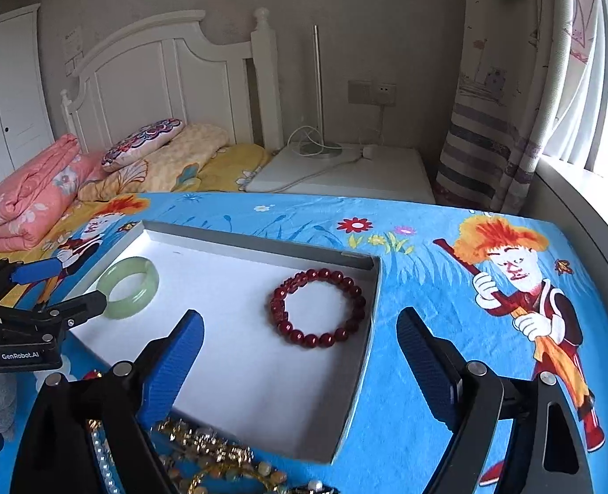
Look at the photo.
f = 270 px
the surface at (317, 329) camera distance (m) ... 0.21
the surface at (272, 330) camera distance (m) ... 0.21
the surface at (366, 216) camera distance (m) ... 0.34
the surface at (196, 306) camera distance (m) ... 0.24
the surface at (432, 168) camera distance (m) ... 0.91
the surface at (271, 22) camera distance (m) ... 0.75
